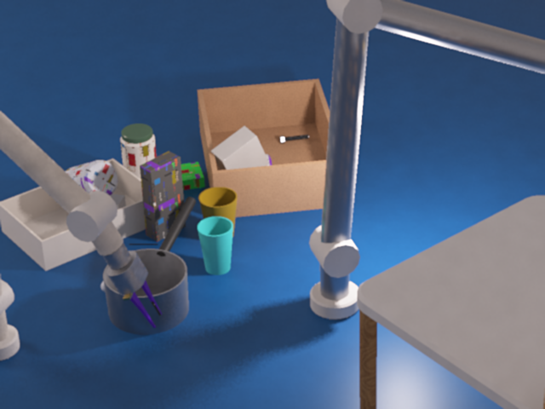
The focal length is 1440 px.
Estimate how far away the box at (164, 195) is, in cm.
331.2
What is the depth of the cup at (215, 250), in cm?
305.4
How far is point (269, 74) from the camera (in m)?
3.843
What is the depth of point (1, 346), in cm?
283.3
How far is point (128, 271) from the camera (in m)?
2.564
